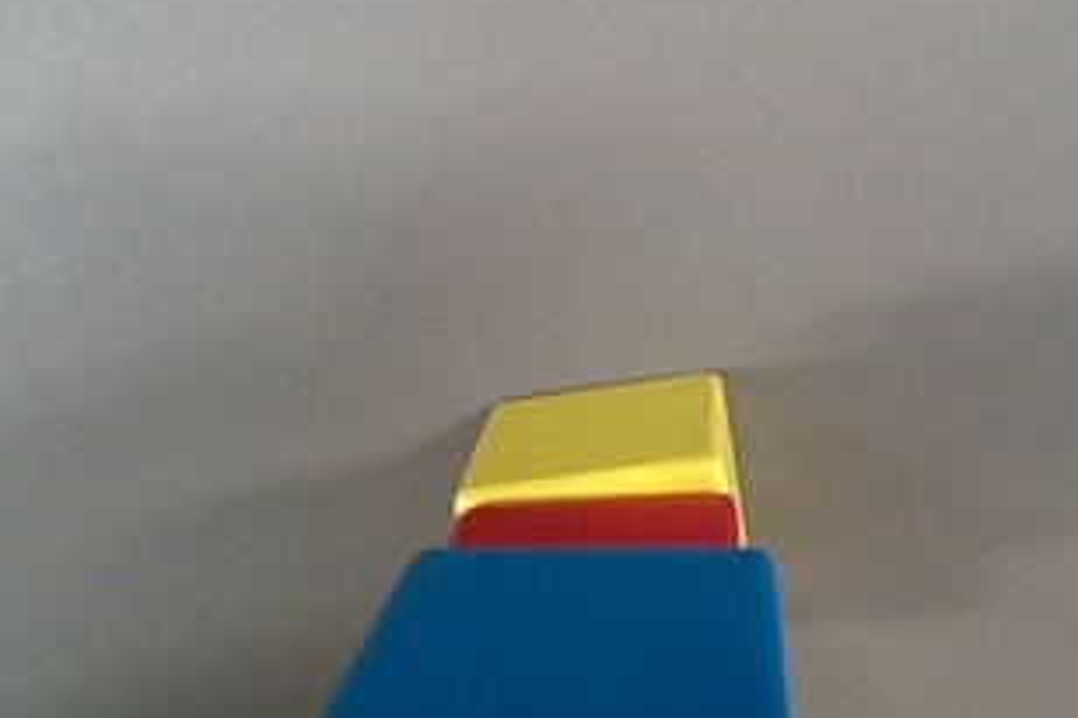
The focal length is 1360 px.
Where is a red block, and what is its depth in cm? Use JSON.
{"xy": [708, 516], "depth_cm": 23.4}
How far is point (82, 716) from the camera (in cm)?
31.8
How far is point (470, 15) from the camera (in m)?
0.262
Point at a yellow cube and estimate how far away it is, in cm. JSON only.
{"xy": [649, 436], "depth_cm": 26.1}
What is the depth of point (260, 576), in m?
0.303
